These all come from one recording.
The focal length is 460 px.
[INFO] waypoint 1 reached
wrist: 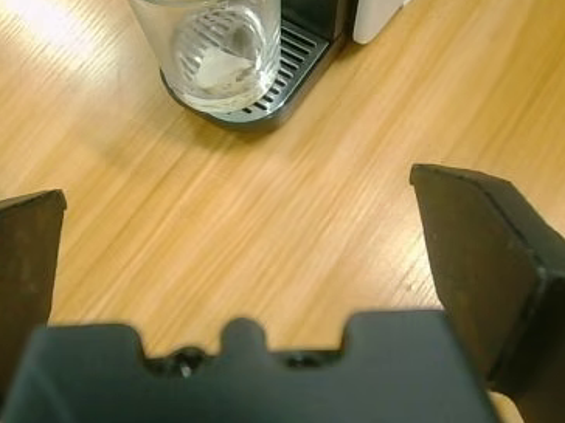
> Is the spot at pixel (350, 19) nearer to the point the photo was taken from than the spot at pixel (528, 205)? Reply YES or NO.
NO
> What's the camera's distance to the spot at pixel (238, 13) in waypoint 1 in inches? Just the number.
7.6
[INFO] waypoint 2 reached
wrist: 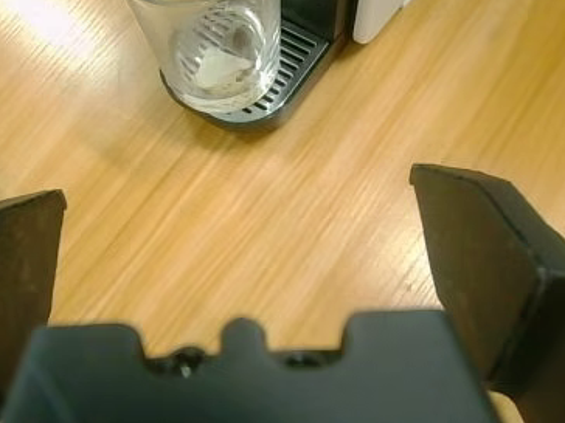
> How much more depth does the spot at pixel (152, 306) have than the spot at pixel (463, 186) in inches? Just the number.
5.6
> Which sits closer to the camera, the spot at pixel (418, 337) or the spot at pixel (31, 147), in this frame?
spot at pixel (418, 337)
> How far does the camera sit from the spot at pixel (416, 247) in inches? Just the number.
9.9
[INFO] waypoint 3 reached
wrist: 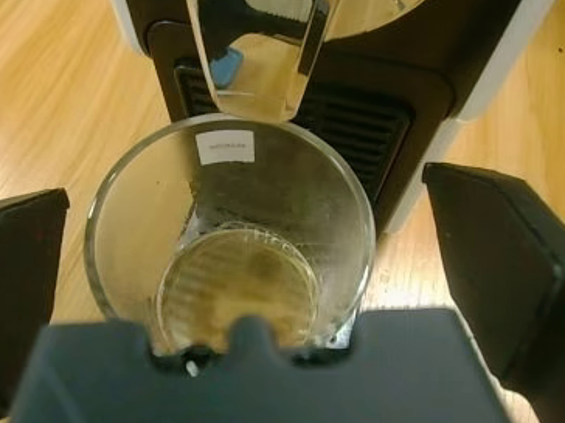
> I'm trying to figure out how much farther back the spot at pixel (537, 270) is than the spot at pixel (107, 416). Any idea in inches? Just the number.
1.4
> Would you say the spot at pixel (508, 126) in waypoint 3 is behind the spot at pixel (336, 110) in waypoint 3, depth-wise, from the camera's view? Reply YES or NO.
YES
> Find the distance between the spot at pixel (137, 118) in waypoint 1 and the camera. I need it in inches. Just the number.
11.2
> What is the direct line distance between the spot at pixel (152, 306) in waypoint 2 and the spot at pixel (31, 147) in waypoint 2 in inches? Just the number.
5.2
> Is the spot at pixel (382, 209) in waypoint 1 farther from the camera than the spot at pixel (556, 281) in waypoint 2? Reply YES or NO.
YES
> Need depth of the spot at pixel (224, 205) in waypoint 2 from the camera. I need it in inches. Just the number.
10.3
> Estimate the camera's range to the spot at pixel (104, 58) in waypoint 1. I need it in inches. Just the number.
11.8
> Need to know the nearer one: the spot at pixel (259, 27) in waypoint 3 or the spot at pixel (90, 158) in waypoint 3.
spot at pixel (259, 27) in waypoint 3
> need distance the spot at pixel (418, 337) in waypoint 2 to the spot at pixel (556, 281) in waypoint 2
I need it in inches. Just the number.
1.3
